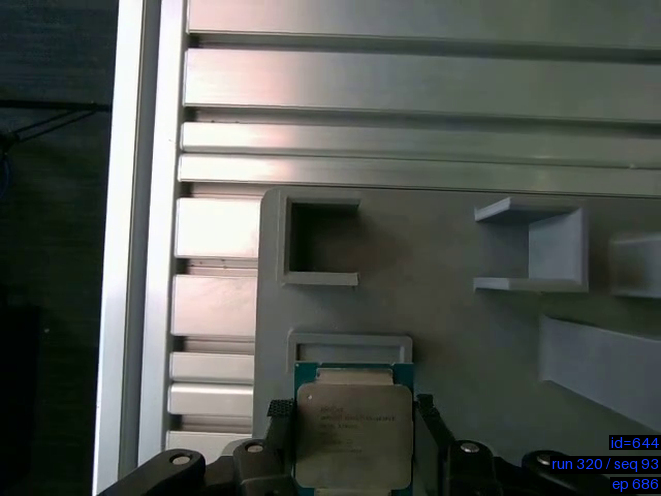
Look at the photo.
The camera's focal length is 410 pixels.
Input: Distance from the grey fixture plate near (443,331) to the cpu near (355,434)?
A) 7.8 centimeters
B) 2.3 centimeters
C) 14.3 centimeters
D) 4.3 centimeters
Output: A
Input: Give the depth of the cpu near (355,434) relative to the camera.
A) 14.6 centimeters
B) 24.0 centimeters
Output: A
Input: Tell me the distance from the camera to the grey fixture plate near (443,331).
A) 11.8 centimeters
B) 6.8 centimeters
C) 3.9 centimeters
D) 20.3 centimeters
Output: D
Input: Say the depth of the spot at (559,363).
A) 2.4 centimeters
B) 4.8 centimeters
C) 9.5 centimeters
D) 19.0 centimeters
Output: D
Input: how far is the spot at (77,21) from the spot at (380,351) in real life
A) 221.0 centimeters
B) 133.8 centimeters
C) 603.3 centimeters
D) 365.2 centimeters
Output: B
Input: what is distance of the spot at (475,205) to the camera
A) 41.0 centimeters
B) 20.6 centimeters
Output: B
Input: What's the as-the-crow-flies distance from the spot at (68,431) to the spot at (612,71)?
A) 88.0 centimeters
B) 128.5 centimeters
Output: B
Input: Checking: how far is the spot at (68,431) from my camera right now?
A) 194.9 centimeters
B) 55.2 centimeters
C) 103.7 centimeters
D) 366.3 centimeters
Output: C
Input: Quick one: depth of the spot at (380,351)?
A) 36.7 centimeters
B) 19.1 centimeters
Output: B
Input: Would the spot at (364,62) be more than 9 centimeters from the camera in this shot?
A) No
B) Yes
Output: B
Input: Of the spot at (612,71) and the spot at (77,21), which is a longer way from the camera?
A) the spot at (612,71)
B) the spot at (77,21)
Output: B
